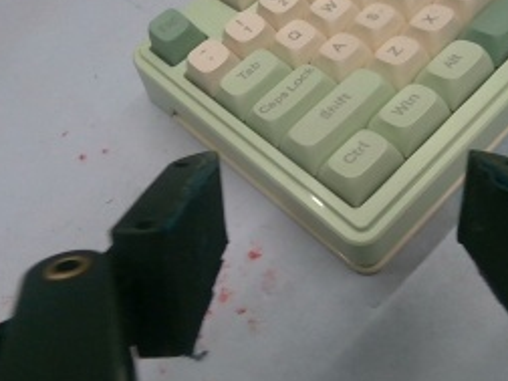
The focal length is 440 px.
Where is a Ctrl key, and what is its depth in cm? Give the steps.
Position in the image: (365, 160)
Edges: (335, 191), (386, 140)
Span in pixels = √((386 − 335)² + (191 − 140)²) = 72 px
Actual span ≈ 2.2 cm
Distance = focal length × actual span / span in pixels = 440 × 2.2 / 72 = 13.4 cm
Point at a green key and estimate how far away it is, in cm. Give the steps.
Position in the image: (176, 35)
Edges: (155, 52), (187, 21)
Span in pixels = √((187 − 155)² + (52 − 21)²) = 45 px
Actual span ≈ 1.8 cm
Distance = focal length × actual span / span in pixels = 440 × 1.8 / 45 = 17.6 cm
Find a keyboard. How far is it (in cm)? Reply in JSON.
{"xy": [339, 75], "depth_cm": 15.5}
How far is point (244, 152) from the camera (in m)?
0.15
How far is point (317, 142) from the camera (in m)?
0.14
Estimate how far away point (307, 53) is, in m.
0.16
